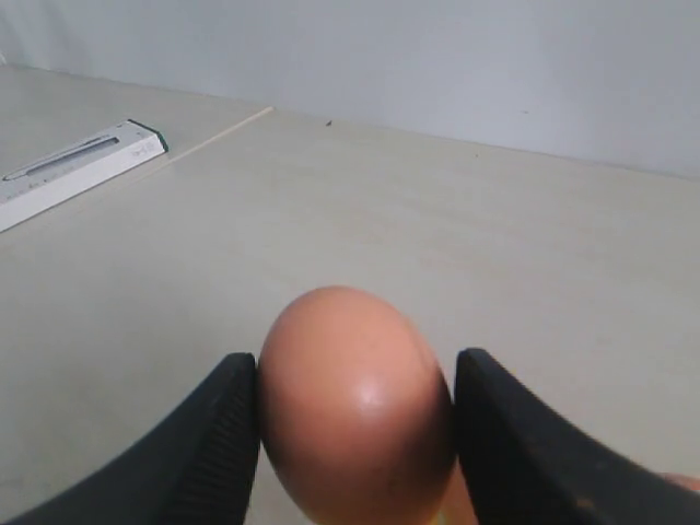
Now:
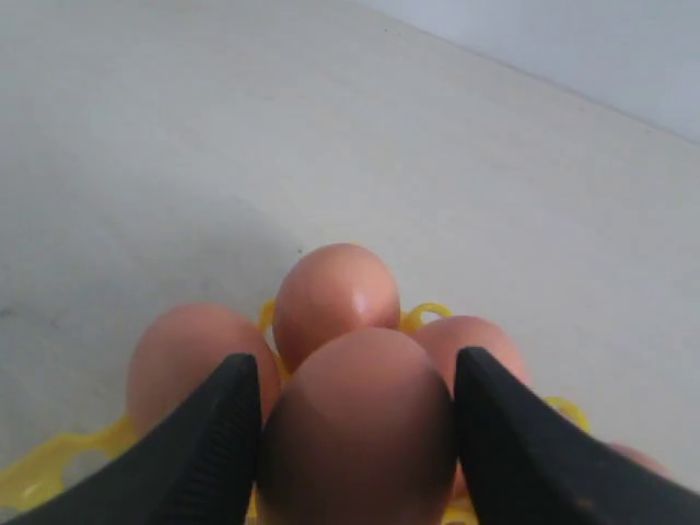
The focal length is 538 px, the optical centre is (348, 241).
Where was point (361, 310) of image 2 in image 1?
hidden
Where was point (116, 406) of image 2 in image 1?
out of view
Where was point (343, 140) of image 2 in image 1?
[457, 270]
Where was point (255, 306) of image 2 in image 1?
hidden
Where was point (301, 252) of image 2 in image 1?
hidden
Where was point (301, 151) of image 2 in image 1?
[418, 289]
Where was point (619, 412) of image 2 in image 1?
out of view
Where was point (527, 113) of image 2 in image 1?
[646, 207]
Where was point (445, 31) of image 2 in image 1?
[535, 142]
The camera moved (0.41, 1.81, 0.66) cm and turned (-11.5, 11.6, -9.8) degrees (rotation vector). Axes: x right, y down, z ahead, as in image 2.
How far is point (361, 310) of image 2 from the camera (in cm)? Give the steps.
In image 1: hidden, so can't triangulate
Estimated depth: about 16.2 cm
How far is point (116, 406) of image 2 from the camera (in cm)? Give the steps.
In image 1: out of view, so can't triangulate
Estimated depth: about 20.9 cm
